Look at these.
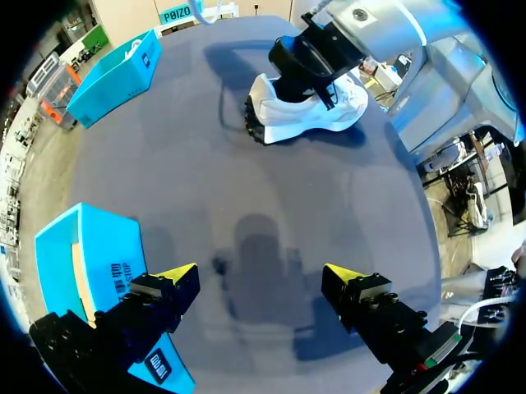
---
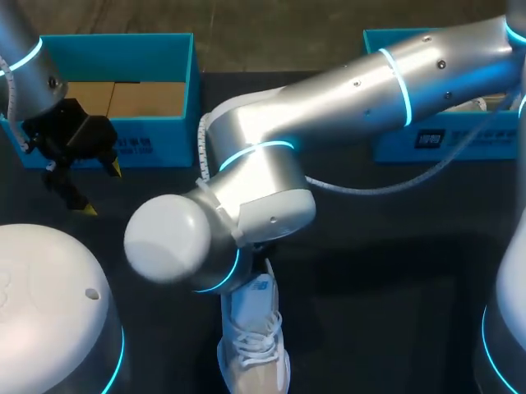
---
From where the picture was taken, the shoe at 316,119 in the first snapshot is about 282mm away.
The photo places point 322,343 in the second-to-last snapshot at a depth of 217mm.
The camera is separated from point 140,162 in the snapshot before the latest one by 299mm.
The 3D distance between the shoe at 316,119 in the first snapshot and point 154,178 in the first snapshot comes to 324mm.
